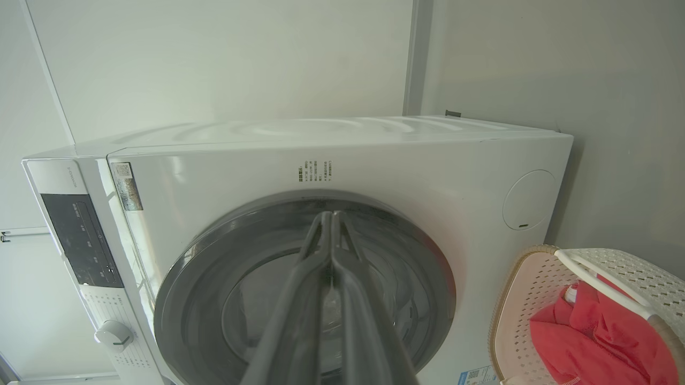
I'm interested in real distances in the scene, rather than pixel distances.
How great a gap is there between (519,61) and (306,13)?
61.5cm

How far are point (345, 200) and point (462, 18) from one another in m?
0.725

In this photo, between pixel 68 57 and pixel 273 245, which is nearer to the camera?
pixel 273 245

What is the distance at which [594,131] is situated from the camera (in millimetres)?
411

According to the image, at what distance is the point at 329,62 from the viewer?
33.49 inches

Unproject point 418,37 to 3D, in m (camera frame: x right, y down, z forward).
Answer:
(0.252, -0.581, 0.861)

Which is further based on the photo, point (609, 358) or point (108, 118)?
point (108, 118)

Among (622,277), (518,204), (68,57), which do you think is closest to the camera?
(622,277)

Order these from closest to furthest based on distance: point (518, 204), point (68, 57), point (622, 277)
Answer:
point (622, 277) → point (518, 204) → point (68, 57)

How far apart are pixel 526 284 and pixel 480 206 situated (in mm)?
144

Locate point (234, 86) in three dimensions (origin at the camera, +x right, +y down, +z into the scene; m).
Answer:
(-0.346, -0.405, 0.839)

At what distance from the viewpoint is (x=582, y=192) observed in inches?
17.15

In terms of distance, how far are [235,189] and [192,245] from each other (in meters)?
0.098

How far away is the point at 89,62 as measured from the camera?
760 mm

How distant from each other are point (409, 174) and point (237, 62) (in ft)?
2.380

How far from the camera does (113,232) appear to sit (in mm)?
405

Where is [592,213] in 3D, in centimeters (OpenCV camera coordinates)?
(41.1, 0.1, 41.9)

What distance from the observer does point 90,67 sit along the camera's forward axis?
0.765 metres

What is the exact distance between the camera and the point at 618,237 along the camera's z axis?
382mm

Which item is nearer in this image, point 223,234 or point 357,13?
point 223,234

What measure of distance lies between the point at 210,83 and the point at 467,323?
3.181ft

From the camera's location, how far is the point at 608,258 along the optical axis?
328 millimetres

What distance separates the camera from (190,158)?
0.346 meters
